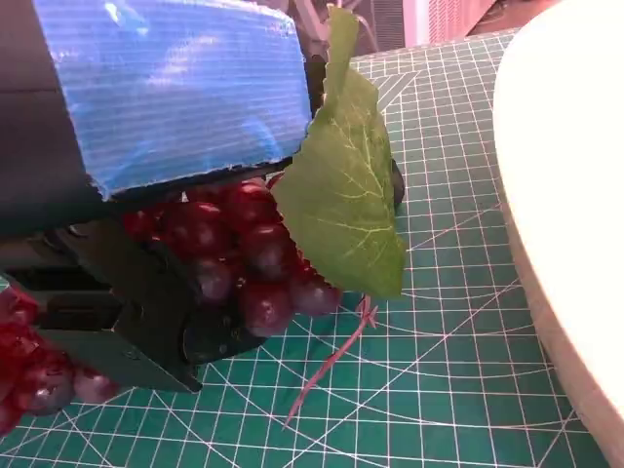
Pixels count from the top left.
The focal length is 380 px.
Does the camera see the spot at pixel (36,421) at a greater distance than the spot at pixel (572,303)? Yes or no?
yes

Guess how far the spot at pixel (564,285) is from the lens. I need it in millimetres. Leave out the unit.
77

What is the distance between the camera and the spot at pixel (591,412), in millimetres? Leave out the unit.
72

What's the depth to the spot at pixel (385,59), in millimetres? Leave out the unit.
296

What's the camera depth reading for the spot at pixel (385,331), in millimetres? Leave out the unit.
135

